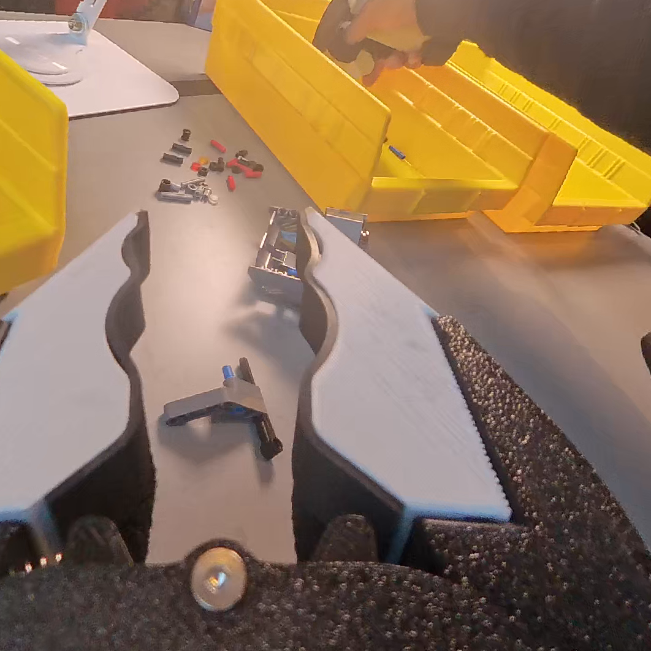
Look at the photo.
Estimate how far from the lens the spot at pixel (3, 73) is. roughly 0.168m
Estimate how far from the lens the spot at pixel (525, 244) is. roughly 0.543m
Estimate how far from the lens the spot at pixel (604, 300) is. roughly 0.525m
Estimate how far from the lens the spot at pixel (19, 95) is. roughly 0.171m
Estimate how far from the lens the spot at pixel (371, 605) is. roughly 0.056m
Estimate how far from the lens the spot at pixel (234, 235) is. roughly 0.333m
